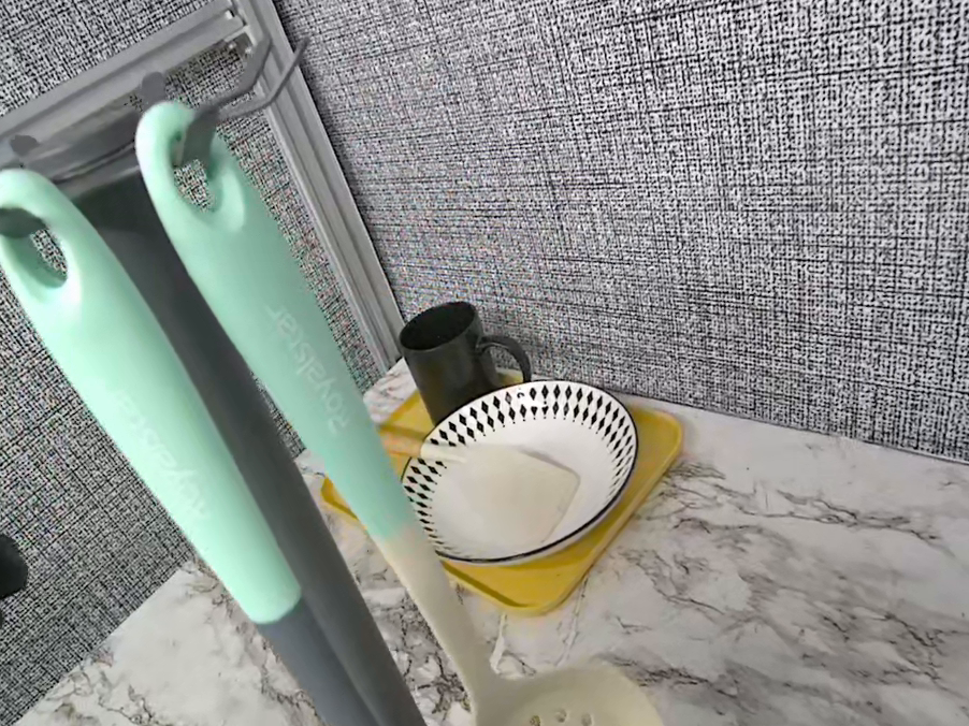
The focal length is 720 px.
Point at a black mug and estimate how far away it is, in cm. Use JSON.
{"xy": [445, 347], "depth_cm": 68.8}
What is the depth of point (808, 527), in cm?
51.9
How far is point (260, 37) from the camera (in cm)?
74.1
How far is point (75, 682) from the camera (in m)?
0.70
